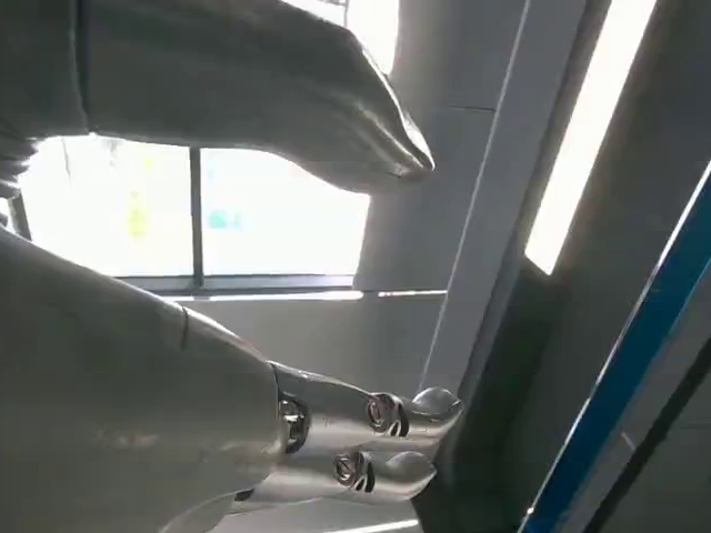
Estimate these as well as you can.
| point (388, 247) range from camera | 3.19 meters |
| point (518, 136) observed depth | 2.96 meters |
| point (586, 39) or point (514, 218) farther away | point (514, 218) |
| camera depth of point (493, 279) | 3.43 meters |
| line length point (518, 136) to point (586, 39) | 0.61 meters |
